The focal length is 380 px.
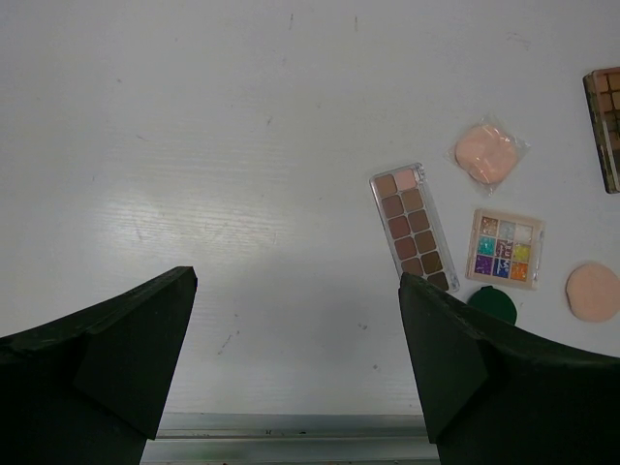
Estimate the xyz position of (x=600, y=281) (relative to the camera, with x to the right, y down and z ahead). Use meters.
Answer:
(0.298, 0.047, 0.387)

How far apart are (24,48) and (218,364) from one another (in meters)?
0.33

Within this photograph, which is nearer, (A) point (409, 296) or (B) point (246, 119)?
(A) point (409, 296)

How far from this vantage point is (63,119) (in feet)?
1.11

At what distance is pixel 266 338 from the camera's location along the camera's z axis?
0.35m

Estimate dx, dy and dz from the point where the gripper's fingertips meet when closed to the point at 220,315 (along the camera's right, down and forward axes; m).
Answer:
(-0.075, 0.055, 0.195)

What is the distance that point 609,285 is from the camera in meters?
0.39

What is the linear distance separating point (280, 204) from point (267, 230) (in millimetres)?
26

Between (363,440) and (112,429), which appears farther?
(363,440)

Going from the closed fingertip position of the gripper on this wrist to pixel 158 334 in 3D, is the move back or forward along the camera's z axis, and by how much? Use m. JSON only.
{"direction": "back", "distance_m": 0.034}

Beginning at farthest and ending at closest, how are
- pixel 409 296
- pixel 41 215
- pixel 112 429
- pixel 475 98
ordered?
pixel 475 98, pixel 41 215, pixel 409 296, pixel 112 429

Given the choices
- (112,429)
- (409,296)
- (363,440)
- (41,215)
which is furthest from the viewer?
(363,440)

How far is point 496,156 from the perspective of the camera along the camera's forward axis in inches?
14.64

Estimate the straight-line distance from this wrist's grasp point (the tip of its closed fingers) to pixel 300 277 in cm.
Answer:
20.7

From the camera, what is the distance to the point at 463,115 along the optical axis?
1.253 ft

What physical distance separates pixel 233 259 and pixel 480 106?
0.29 m

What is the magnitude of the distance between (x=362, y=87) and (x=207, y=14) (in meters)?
0.16

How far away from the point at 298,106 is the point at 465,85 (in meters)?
0.17

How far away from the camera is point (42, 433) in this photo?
6.8 centimetres

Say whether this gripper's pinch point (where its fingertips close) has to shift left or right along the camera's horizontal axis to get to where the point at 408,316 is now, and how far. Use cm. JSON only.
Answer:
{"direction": "right", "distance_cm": 4.1}

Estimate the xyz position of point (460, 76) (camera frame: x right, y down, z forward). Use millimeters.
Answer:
(153, -163, 384)

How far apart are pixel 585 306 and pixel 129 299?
436mm

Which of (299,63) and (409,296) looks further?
(299,63)

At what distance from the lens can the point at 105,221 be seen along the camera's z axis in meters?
0.34

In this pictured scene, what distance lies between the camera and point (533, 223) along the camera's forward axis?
1.260 feet

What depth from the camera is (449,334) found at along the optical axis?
0.10 meters

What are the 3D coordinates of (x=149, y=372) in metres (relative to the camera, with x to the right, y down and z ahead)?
(-0.047, 0.040, 0.110)
